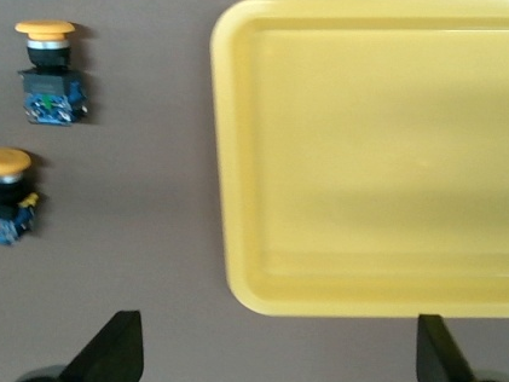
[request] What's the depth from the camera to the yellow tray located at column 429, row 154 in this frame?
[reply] 39.1 cm.
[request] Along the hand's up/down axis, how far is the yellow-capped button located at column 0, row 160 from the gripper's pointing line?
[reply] Up 3.1 cm.
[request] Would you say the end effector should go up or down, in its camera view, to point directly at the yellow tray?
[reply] Up.
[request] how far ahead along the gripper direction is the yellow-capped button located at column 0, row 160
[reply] 22.3 cm.
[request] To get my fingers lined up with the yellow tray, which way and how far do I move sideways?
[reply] Right 10.8 cm.
